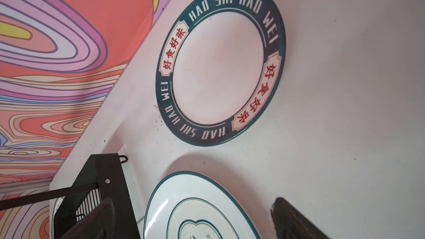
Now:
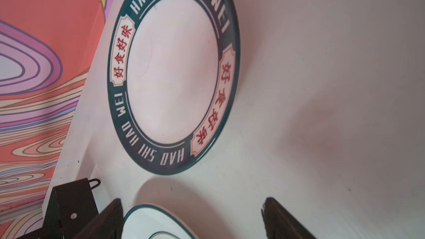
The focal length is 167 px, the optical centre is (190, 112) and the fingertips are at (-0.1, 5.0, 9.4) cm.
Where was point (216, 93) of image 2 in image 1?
[259, 85]
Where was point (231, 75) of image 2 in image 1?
[276, 73]
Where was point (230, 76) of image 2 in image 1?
[274, 74]
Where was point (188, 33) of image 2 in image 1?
[237, 40]
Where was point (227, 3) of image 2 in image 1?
[278, 23]
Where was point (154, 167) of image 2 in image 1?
[196, 140]
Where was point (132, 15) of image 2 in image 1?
[188, 21]
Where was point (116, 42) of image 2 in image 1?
[170, 40]
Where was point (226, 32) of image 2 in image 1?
[273, 43]
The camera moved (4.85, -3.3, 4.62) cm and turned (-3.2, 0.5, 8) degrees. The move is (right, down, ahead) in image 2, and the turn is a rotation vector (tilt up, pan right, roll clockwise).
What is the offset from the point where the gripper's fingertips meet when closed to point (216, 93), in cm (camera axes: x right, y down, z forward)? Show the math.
In image 1: (259, 85)
Lens distortion: small
Corrected for the turn = (259, 85) rotated by (3.2, -0.5, -8) degrees = (253, 66)
Shift in x = 253 - 216 = 37 px
Pixels from centre = 253 - 190 = 63 px
Depth = (focal length × move right - pixels from centre × move ahead) / shift = (167 × 4.85 - 63 × 4.62) / 37 = (809.95 - 291.06) / 37 = 518.89 / 37 = 14.0 cm
Right of the camera = (x - centre x) × depth / focal length = (216 - 190) × 14.0 / 167 = 2.2 cm
Down from the camera = (y - centre y) × depth / focal length = (93 - 112) × 14.0 / 167 = -1.6 cm
From the fingertips = (right, down, depth) - fingertips = (2.2, -1.6, 14.0) - (-0.1, 5.0, 9.4) = (2.3, -6.6, 4.6) cm
Would closing now pinch that exact spot? no
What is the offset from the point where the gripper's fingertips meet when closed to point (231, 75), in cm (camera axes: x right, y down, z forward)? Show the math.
In image 1: (276, 73)
Lens distortion: small
Corrected for the turn = (276, 73) rotated by (3.2, -0.5, -8) degrees = (269, 52)
Shift in x = 269 - 231 = 38 px
Pixels from centre = 269 - 190 = 79 px
Depth = (focal length × move right - pixels from centre × move ahead) / shift = (167 × 4.85 - 79 × 4.62) / 38 = (809.95 - 364.98) / 38 = 444.97 / 38 = 11.7 cm
Right of the camera = (x - centre x) × depth / focal length = (231 - 190) × 11.7 / 167 = 2.9 cm
Down from the camera = (y - centre y) × depth / focal length = (75 - 112) × 11.7 / 167 = -2.6 cm
From the fingertips = (right, down, depth) - fingertips = (2.9, -2.6, 11.7) - (-0.1, 5.0, 9.4) = (3.0, -7.6, 2.3) cm
Would closing now pinch that exact spot? no
